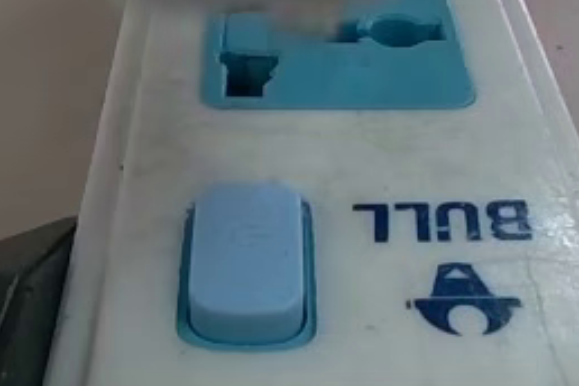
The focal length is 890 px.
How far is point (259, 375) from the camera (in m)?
0.077
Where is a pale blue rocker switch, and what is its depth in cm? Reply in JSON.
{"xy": [243, 270], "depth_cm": 8.1}
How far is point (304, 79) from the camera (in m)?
0.107
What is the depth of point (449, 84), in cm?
10.6
